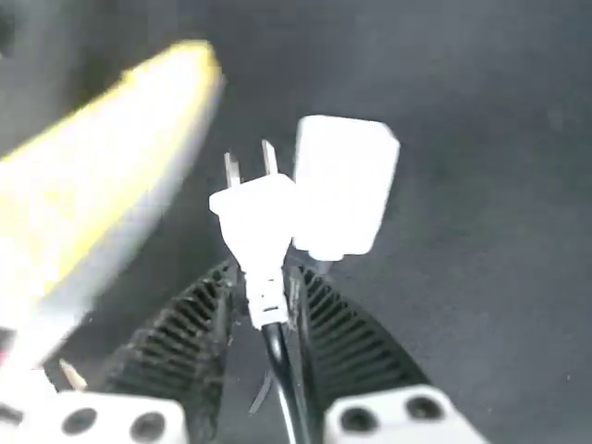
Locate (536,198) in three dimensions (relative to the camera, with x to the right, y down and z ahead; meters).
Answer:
(0.099, -0.007, 0.170)

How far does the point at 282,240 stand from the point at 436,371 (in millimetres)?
147

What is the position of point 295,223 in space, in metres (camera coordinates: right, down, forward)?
(0.002, 0.002, 0.133)

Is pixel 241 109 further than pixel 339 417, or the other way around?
pixel 241 109

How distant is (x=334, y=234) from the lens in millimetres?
158

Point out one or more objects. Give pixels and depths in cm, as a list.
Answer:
- white two-prong plug (252, 215): 12.9 cm
- white outlet socket (342, 185): 14.8 cm

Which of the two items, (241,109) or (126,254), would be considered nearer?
(241,109)

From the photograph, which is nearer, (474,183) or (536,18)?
(536,18)

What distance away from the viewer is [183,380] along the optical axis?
86 mm

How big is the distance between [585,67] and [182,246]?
0.168 m

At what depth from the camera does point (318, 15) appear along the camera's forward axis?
13.7cm

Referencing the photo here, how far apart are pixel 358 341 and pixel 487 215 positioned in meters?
0.107

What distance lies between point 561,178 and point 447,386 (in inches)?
5.14

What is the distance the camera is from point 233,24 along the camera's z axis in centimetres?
13.9

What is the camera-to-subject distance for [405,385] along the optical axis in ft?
0.273

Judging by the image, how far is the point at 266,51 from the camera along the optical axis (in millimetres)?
143

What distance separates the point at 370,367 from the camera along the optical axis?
8.8 centimetres

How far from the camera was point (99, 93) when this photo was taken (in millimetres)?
153
